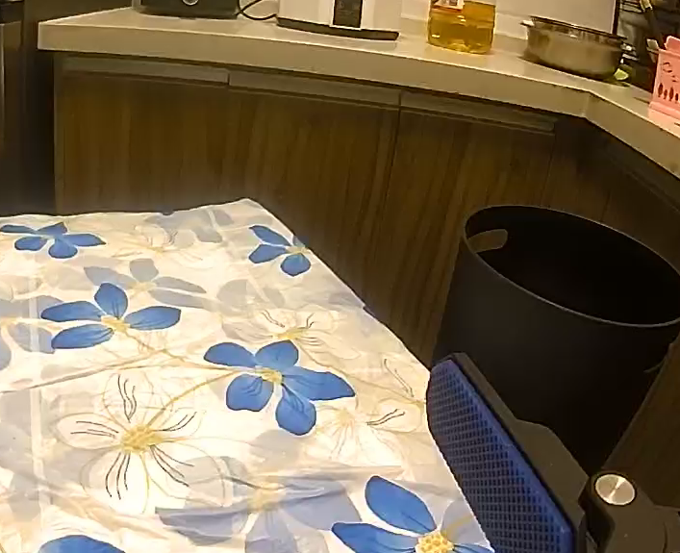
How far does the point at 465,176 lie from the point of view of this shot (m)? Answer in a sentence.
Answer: The camera is separated from the point at 465,176 by 1.033 meters.
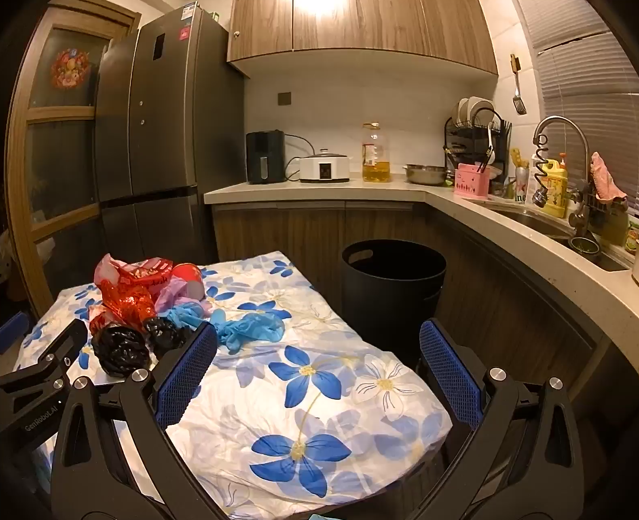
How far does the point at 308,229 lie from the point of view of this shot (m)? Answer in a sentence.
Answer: The camera is separated from the point at 308,229 by 1.054 meters.
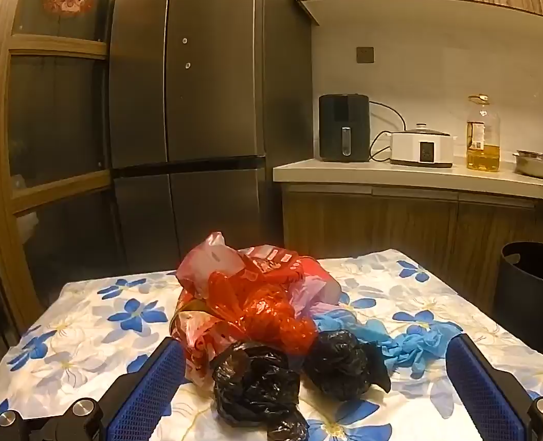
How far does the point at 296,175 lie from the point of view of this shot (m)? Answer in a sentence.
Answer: The camera is separated from the point at 296,175 by 1.076 meters.
